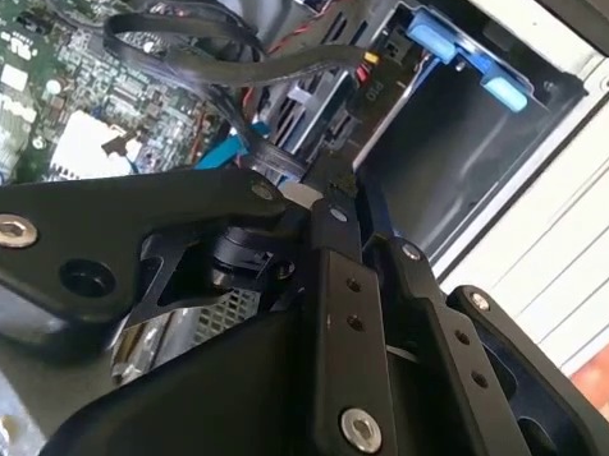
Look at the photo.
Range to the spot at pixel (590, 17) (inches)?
5.7

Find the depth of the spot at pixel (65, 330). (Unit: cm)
6.6

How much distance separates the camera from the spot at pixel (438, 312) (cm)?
9.7

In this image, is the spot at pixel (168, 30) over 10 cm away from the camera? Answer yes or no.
yes

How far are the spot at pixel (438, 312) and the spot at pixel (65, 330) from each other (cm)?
6.5

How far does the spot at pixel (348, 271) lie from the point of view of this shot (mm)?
97

